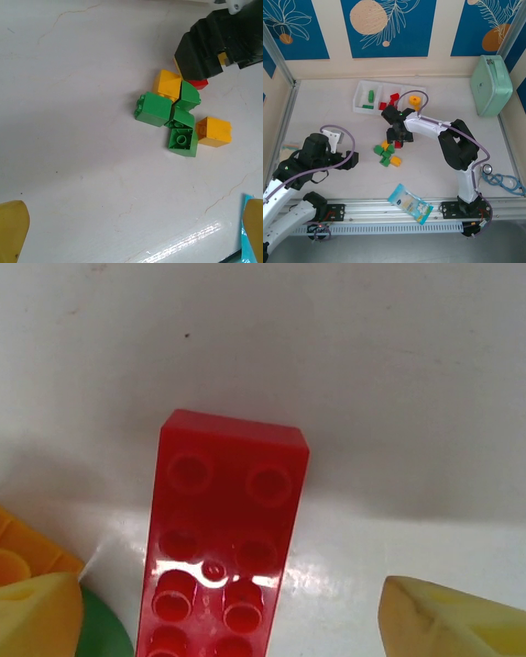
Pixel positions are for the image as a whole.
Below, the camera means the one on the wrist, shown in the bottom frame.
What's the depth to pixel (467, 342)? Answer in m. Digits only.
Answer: 0.104
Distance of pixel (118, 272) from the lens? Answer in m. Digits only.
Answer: 0.095
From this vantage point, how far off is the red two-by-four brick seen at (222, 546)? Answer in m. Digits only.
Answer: 0.096
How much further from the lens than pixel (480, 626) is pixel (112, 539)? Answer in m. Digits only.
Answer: 0.041
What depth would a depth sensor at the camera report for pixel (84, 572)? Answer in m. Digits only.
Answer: 0.119
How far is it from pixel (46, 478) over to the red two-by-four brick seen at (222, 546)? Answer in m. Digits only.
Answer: 0.052
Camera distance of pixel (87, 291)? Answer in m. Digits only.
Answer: 0.096
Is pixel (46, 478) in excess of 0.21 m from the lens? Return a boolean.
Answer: false
